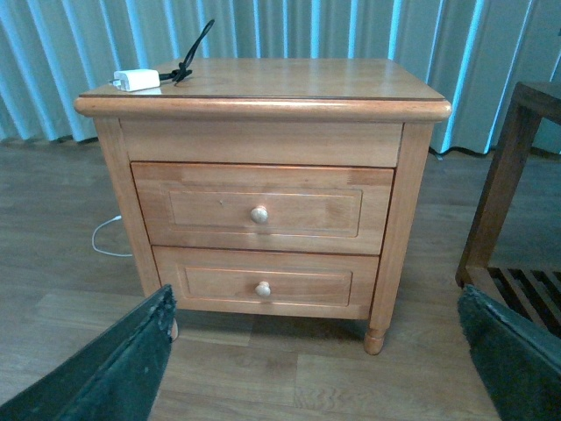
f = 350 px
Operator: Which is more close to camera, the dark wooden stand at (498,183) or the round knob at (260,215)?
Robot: It looks like the round knob is nearer.
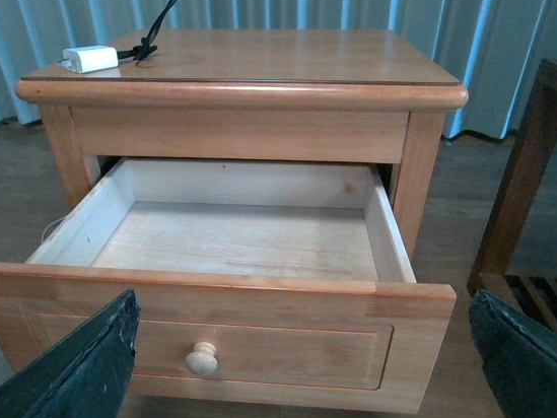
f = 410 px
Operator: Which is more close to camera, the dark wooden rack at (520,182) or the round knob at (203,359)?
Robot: It looks like the round knob is nearer.
